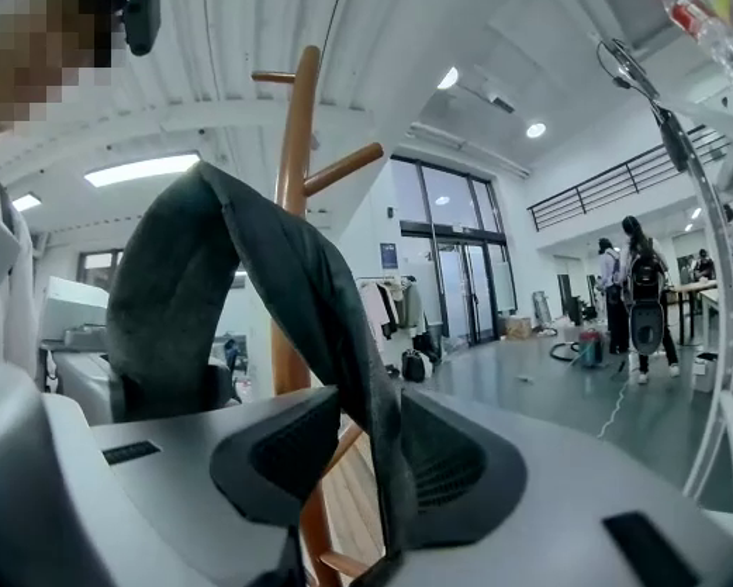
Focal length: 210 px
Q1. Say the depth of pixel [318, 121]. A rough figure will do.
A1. 1.32m.

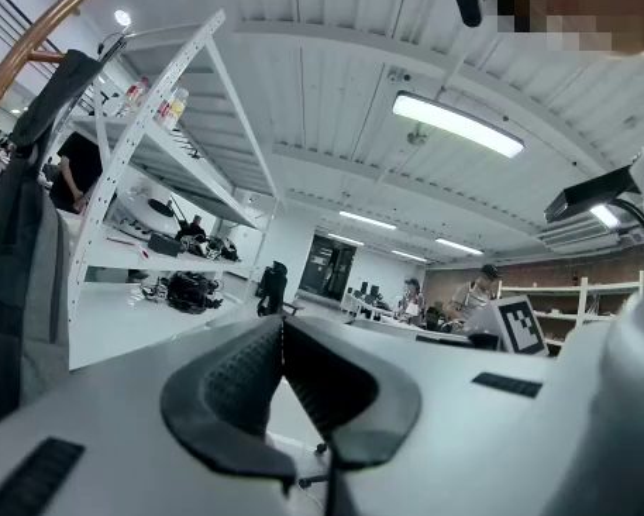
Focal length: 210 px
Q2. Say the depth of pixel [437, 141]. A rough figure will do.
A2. 2.15m.

